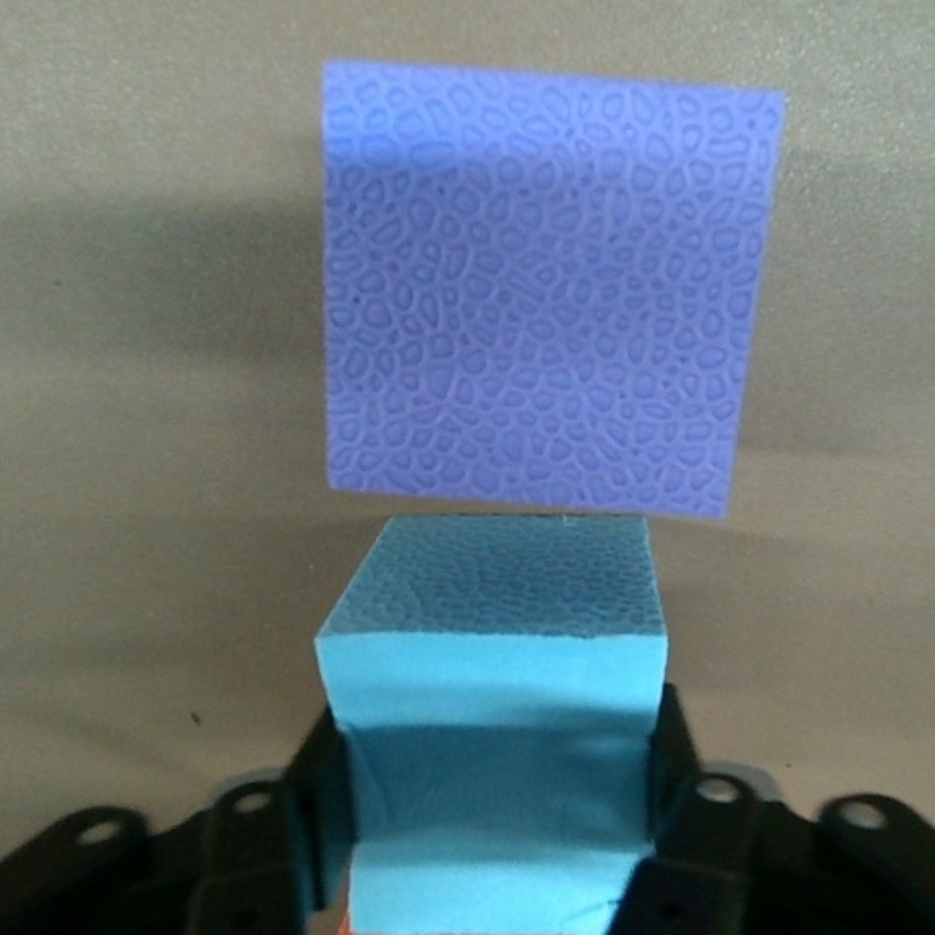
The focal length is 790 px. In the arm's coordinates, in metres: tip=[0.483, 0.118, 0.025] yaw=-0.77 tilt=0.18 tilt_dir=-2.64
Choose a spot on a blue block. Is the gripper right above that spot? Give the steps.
Blue block: at (494, 641)
Spot straight below the gripper: (508, 736)
Error right in the image: about 0.002 m
Error up in the image: about 0.037 m
Image right, in the arm's axes = (cos(yaw), sin(yaw)) = (cos(-0.77), sin(-0.77)) = (0.718, -0.696)
Image up, in the arm's axes = (-sin(yaw), cos(yaw)) = (0.696, 0.718)
Move = error right * image right + error up * image up = 0.002 * (0.718, -0.696) + 0.037 * (0.696, 0.718) = (0.027, 0.025) m
Goal = tip + move = (0.483, 0.118) + (0.027, 0.025) = (0.510, 0.143) m
Distance to move = sqrt(0.027^2 + 0.025^2) = 0.037 m
Lined up (within 0.02 m)? 0.037 >= 0.02, so no
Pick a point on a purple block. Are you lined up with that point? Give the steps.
Purple block: at (551, 295)
Spot straight below the gripper: (508, 736)
Error right in the image: about 0.009 m
Error up in the image: about 0.088 m
Image right, in the arm's axes = (cos(yaw), sin(yaw)) = (cos(-0.77), sin(-0.77)) = (0.718, -0.696)
Image up, in the arm's axes = (-sin(yaw), cos(yaw)) = (0.696, 0.718)
Move = error right * image right + error up * image up = 0.009 * (0.718, -0.696) + 0.088 * (0.696, 0.718) = (0.068, 0.057) m
Goal = tip + move = (0.483, 0.118) + (0.068, 0.057) = (0.551, 0.175) m
Distance to move = sqrt(0.068^2 + 0.057^2) = 0.089 m
Lined up (within 0.02 m)? 0.089 >= 0.02, so no
